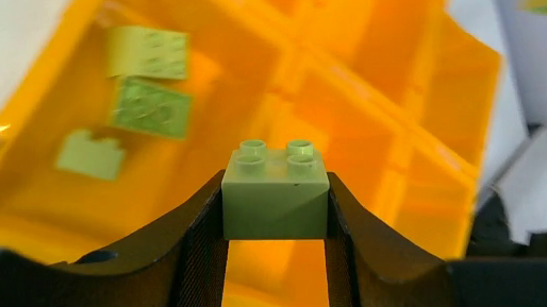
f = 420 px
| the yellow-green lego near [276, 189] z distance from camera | 4.9 inches |
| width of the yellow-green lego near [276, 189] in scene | 1.3 inches |
